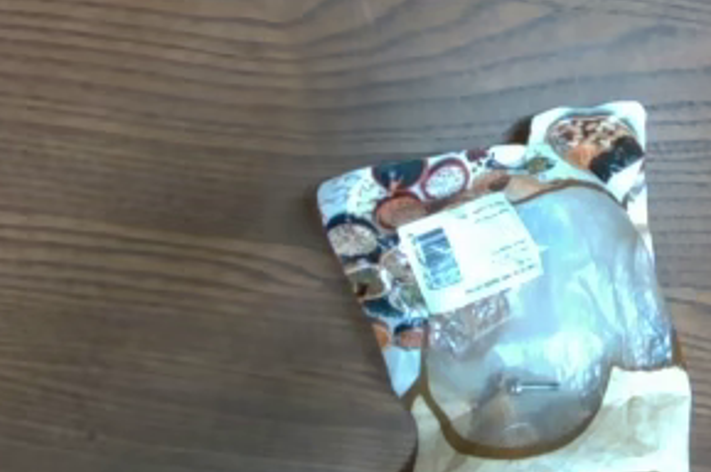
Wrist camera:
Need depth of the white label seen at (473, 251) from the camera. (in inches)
12.5
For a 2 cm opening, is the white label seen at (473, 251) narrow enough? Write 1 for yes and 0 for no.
0
